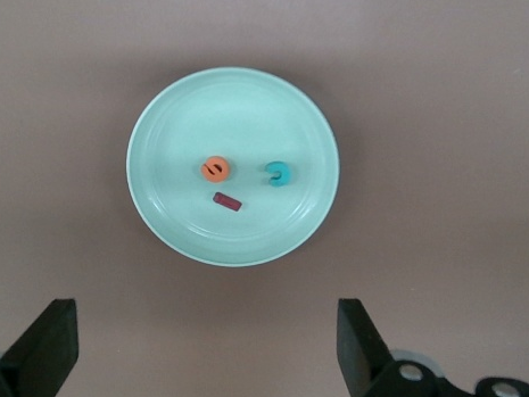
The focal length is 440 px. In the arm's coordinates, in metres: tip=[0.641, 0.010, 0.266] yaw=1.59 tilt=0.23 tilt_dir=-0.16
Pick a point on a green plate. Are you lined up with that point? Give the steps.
Green plate: pixel (247, 116)
Going straight down, the gripper lands at: (236, 119)
Offset right in the picture ≈ 0.010 m
Offset up in the picture ≈ 0.003 m
Picture right, in the arm's axes = (cos(yaw), sin(yaw)) = (cos(1.59), sin(1.59)) = (-0.019, 1.000)
Picture up, in the arm's axes = (-sin(yaw), cos(yaw)) = (-1.000, -0.019)
Move = offset right × picture right + offset up × picture up = 0.010 × (-0.019, 1.000) + 0.003 × (-1.000, -0.019) = (-0.003, 0.010) m
Goal = tip + move = (0.641, 0.010) + (-0.003, 0.010) = (0.638, 0.020) m
Distance to move = √((-0.003)² + 0.010²) = 0.010 m
Lined up (within 0.02 m)? 0.010 < 0.02, so yes
